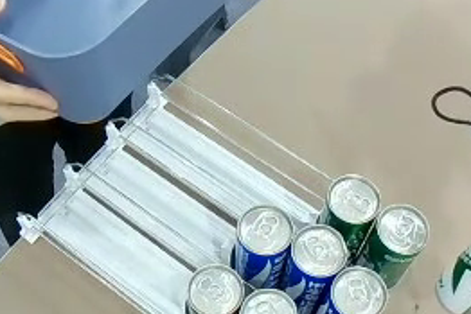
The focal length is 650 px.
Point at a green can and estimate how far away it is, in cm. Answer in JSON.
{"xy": [399, 237], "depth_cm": 58.9}
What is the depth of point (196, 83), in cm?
80.7
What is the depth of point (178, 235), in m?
0.72
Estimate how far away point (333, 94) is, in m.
0.81
